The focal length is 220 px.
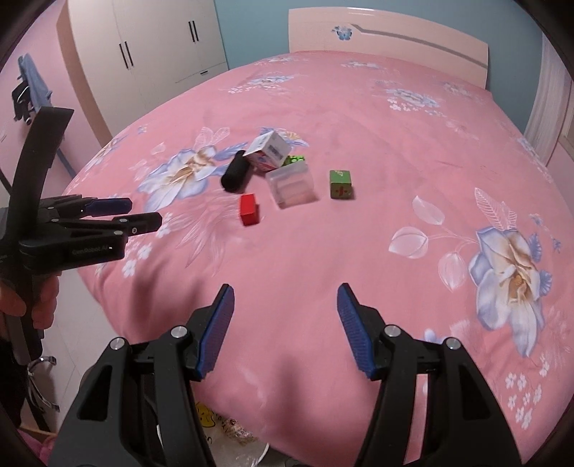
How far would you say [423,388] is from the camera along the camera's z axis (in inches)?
5.43

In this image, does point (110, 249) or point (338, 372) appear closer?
point (110, 249)

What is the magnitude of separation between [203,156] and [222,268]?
275 millimetres

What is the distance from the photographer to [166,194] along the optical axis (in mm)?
350

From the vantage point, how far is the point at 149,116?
0.726 meters

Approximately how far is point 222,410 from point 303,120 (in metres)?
0.548

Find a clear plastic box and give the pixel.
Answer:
(292, 183)

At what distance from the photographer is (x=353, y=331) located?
0.088 metres

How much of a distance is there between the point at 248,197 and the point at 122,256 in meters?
0.202

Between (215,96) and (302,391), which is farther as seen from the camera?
(215,96)

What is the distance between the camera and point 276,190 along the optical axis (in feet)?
1.018

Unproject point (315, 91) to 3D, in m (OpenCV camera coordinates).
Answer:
(0.103, -0.487, 0.623)

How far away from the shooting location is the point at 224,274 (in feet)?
0.795

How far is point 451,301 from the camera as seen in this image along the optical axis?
7.17 inches

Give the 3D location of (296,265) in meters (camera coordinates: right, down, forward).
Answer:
(0.013, 0.033, 0.242)

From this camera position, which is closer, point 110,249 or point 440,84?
point 110,249

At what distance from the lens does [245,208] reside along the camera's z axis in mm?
287

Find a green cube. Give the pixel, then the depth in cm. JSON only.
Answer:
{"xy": [340, 184], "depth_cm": 28.9}

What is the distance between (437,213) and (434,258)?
0.083 meters
